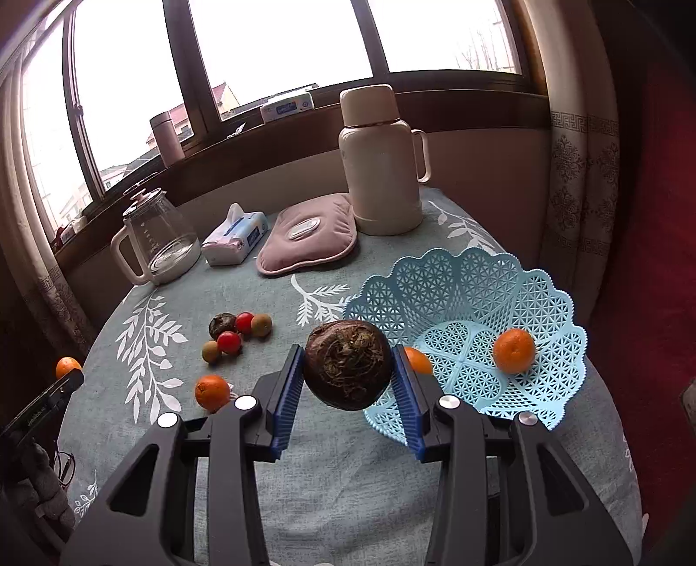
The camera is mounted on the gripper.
What's the distance from my viewpoint to the surface at x=542, y=311? Use a full sentence.
Looking through the camera, the surface at x=542, y=311 is about 207 millimeters away.
What's the distance from my viewpoint to the blue basket at x=479, y=283? Use a full sentence.
Looking through the camera, the blue basket at x=479, y=283 is about 267 millimeters away.
What's the distance from my viewpoint to the counter at x=152, y=398? Use a full sentence.
Looking through the camera, the counter at x=152, y=398 is about 267 millimeters away.
What's the distance from my viewpoint to the surface at x=268, y=317? Use a full sentence.
Looking through the camera, the surface at x=268, y=317 is about 320 millimeters away.
